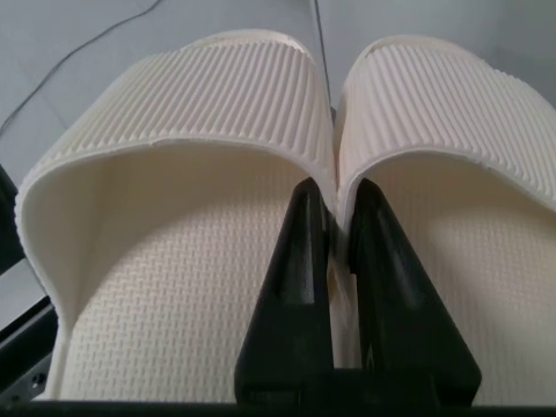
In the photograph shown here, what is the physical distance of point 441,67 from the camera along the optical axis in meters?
0.161

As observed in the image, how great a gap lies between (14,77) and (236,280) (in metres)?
1.401

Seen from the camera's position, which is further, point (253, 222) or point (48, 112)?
point (48, 112)

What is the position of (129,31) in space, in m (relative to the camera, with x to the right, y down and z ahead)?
(-0.428, -0.510, 1.111)

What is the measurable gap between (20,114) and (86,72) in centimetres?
23.8

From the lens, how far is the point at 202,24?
1.042m

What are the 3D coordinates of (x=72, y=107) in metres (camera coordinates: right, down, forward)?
(-0.569, -0.282, 1.082)

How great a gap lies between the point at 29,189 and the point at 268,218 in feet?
0.272

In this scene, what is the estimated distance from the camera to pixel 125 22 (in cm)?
112.9

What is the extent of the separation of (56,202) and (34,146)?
1.125 meters

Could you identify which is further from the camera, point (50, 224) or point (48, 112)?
point (48, 112)

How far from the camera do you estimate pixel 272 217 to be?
0.158m

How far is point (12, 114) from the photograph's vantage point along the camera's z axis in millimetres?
1159

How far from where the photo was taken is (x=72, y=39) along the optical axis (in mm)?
1176

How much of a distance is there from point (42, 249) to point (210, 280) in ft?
0.200

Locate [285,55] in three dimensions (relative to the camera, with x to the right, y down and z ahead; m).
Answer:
(0.003, -0.072, 0.176)

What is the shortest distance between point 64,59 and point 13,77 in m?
0.187

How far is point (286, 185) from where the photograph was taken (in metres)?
0.164

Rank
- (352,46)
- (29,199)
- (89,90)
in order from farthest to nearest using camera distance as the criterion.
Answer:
(89,90) → (352,46) → (29,199)

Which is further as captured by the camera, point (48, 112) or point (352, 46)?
point (48, 112)

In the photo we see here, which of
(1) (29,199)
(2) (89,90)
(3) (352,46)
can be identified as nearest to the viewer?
(1) (29,199)

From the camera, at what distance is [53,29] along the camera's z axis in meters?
1.223

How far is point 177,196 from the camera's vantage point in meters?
0.169
